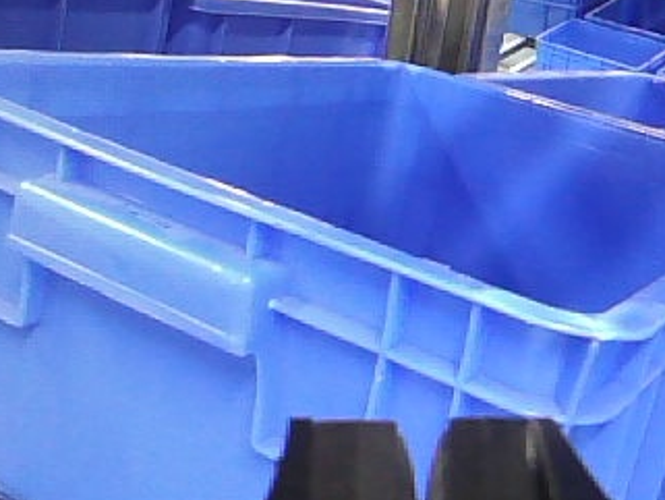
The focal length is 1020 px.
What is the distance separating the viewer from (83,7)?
0.78m

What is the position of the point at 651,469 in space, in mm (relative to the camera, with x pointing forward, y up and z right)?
(395, -86, 125)

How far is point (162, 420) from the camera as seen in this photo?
0.37 meters

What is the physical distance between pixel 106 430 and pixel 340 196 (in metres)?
0.38

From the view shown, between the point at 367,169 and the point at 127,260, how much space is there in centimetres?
43.1

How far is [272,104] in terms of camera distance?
640mm

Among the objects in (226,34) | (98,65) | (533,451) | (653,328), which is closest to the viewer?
(533,451)

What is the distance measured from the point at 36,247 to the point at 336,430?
27.5 centimetres

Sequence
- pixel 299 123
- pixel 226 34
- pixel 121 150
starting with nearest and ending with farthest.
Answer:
pixel 121 150, pixel 299 123, pixel 226 34

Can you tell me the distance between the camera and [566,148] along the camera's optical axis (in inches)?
27.42

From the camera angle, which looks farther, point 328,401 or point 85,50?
point 85,50

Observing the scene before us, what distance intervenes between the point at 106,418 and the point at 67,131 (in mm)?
106

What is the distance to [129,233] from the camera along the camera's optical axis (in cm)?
34.2

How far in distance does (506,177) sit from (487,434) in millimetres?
629

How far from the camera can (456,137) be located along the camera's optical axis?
0.74 metres

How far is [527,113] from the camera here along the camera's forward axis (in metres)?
0.71

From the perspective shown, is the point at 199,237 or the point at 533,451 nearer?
the point at 533,451

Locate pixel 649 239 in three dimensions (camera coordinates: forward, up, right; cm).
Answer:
(66.7, 0.7, 21.1)

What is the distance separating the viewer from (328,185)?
2.377 ft

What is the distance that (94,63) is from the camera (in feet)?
1.68

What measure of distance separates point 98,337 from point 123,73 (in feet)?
0.62

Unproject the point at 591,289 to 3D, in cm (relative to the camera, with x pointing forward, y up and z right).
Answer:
(69.6, -2.8, 17.9)
